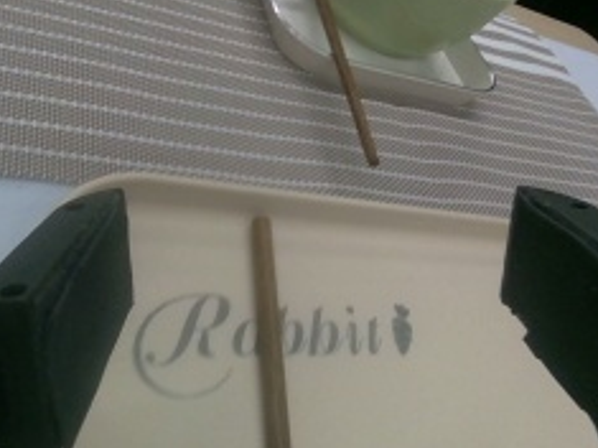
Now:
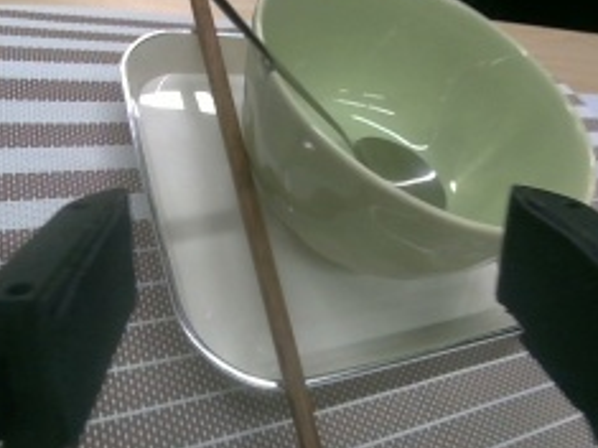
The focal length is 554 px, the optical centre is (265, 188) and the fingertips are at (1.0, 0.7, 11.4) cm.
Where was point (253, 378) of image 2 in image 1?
[316, 48]
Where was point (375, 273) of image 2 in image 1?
[397, 52]
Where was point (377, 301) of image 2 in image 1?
[395, 70]
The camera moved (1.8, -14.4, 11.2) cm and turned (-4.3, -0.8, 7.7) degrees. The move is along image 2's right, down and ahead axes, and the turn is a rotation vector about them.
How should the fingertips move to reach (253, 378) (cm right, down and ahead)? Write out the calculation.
Match in image 1: (316, 48)
Lens distortion: small
Corrected for the turn = (316, 48) rotated by (4.3, 0.8, -7.7) degrees = (303, -4)
Parallax in y = -4 - 378 = -382 px
Pixels from centre = -4 - 188 = -192 px
Depth = (focal length * move down - pixels from centre * move ahead) / parallax = (554 * (-14.4) - (-192) * 11.2) / (-382) = (-7977.6 - (-2150.4)) / (-382) = -5827.2 / (-382) = 15.3 cm
Right of the camera = (x - centre x) * depth / focal length = (253 - 265) * 15.3 / 554 = -0.3 cm
Down from the camera = (y - centre y) * depth / focal length = (378 - 188) * 15.3 / 554 = 5.2 cm
Offset = (right, down, depth) - fingertips = (-0.3, 5.2, 15.3) - (1.0, 0.7, 11.4) = (-1.3, 4.5, 3.9) cm
Would the fingertips close on that exact spot? no
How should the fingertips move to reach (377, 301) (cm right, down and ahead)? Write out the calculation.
Match in image 1: (395, 70)
Lens distortion: small
Corrected for the turn = (395, 70) rotated by (4.3, 0.8, -7.7) degrees = (386, 8)
Parallax in y = 8 - 301 = -293 px
Pixels from centre = 8 - 188 = -180 px
Depth = (focal length * move down - pixels from centre * move ahead) / parallax = (554 * (-14.4) - (-180) * 11.2) / (-293) = (-7977.6 - (-2016)) / (-293) = -5961.6 / (-293) = 20.3 cm
Right of the camera = (x - centre x) * depth / focal length = (377 - 265) * 20.3 / 554 = 4.1 cm
Down from the camera = (y - centre y) * depth / focal length = (301 - 188) * 20.3 / 554 = 4.1 cm
Offset = (right, down, depth) - fingertips = (4.1, 4.1, 20.3) - (1.0, 0.7, 11.4) = (3.1, 3.4, 8.9) cm
Would the fingertips close on that exact spot? no
